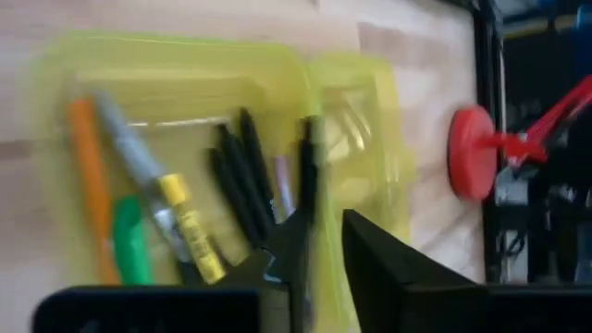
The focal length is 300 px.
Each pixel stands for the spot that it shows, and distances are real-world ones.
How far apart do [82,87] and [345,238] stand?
0.439ft

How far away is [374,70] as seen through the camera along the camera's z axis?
0.898 feet

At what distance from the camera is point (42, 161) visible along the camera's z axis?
0.13m

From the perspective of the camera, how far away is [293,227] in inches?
3.46

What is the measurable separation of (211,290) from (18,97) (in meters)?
0.14

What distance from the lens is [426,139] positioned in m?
0.34

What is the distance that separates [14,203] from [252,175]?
0.11 m

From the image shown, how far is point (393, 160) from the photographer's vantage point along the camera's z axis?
11.65 inches

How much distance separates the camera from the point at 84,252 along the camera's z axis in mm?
138

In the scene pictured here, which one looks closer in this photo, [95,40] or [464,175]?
[95,40]

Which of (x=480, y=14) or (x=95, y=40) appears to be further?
(x=480, y=14)

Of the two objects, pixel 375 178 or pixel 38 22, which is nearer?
pixel 38 22

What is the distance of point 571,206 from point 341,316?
1.570 feet

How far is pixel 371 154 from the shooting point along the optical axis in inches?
10.68

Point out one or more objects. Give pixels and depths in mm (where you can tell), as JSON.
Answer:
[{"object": "yellow-banded marker", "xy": [185, 222], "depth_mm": 152}, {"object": "dark pen", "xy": [310, 171]}, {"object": "green marker", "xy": [129, 245], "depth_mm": 144}, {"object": "orange marker", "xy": [88, 180], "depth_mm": 135}]

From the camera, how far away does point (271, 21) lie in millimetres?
196

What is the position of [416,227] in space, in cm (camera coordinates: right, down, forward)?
(13.4, 6.4, 33.8)

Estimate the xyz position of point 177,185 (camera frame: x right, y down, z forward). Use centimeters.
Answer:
(-6.1, 0.8, 15.0)
